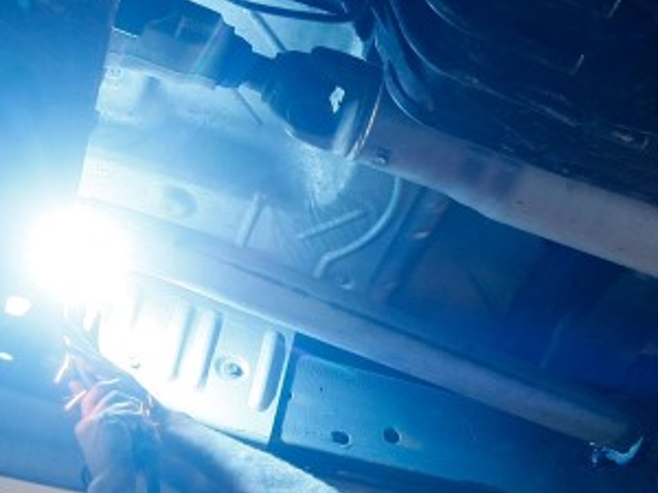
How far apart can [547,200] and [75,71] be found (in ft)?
1.45

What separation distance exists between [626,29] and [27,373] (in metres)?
0.74

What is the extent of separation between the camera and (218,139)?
1330 millimetres

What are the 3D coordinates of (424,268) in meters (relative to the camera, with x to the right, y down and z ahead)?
(0.12, 0.03, 1.34)

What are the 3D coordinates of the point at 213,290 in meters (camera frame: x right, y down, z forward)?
(-0.13, 0.05, 1.25)

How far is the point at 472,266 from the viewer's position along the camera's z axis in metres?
1.35

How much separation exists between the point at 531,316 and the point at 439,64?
23.2 inches

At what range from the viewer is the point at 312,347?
4.81ft

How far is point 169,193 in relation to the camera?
1.36m

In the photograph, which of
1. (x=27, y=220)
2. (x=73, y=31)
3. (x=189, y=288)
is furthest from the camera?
(x=189, y=288)

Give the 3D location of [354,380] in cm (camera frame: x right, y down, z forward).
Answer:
(4, 19, 147)

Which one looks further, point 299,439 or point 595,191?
point 299,439

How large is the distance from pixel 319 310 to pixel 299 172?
182 mm

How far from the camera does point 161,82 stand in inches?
50.6

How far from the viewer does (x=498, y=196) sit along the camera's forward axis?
1023 mm

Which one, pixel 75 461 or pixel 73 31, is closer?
pixel 73 31

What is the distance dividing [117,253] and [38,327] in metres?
0.12

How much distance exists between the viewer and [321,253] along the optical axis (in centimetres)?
135

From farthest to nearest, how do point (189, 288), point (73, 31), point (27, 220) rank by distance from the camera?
point (189, 288)
point (27, 220)
point (73, 31)

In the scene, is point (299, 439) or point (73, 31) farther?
point (299, 439)

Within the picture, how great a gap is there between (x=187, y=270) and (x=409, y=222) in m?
0.26

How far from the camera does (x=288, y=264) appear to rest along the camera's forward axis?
1.36 meters

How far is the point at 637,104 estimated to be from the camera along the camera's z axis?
33.4 inches
